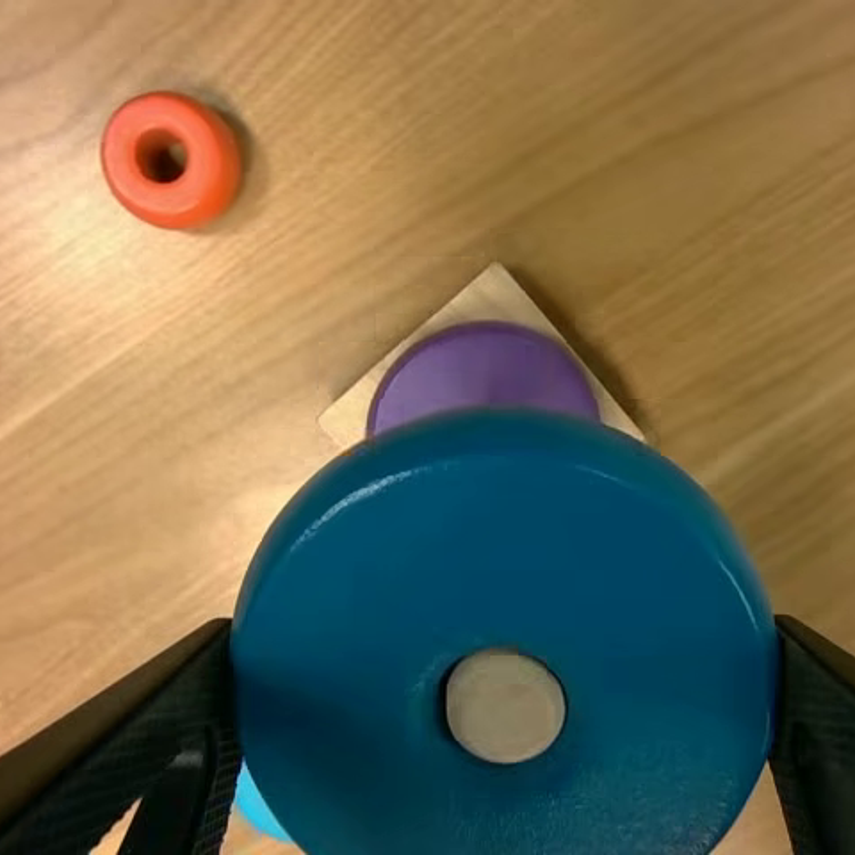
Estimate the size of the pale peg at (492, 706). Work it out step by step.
Physical size ≈ 1.4 cm
Edge pixels: (446, 706), (565, 706)
Size in pixels = 565 - 446 = 119 px
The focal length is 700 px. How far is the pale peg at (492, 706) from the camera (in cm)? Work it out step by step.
Distance from the camera = focal length · physical size / size in pixels = 700 · 1.4 / 119 = 8.2 cm
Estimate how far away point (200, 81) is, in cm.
23.8
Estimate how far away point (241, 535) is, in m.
0.268
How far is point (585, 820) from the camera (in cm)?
8.5
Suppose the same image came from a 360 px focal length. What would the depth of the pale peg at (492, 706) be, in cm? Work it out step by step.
Distance from the camera = focal length · physical size / size in pixels = 360 · 1.4 / 119 = 4.2 cm
